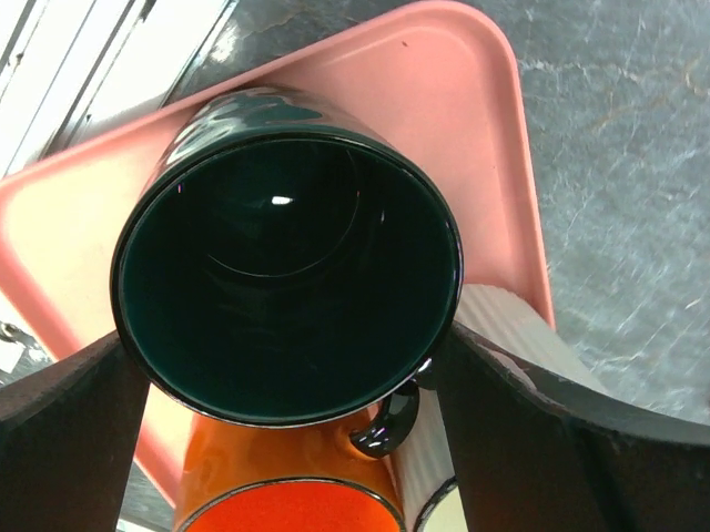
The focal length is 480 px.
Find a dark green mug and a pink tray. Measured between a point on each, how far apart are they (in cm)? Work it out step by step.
Dark green mug: pixel (287, 272), depth: about 19.0 cm
Pink tray: pixel (415, 71), depth: about 17.8 cm
Offset across the image: about 8.9 cm
Depth offset = 19.0 - 17.8 = 1.2 cm
Distance = sqrt(offset across the image^2 + depth offset^2) = sqrt(8.9^2 + 1.2^2) = 9.0 cm
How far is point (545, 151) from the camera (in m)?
0.199
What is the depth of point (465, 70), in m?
0.178
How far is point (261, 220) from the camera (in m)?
0.188
